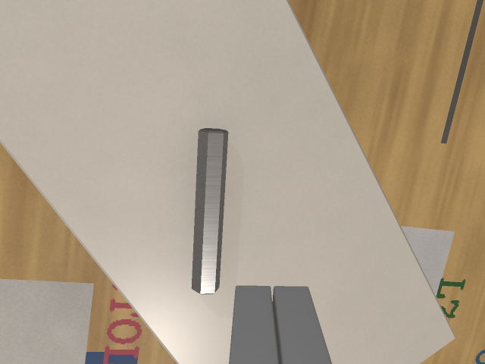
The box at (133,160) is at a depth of 13 cm.
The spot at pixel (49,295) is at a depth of 16 cm.
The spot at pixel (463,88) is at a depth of 18 cm.
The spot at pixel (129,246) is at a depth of 13 cm.
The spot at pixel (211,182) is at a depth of 13 cm.
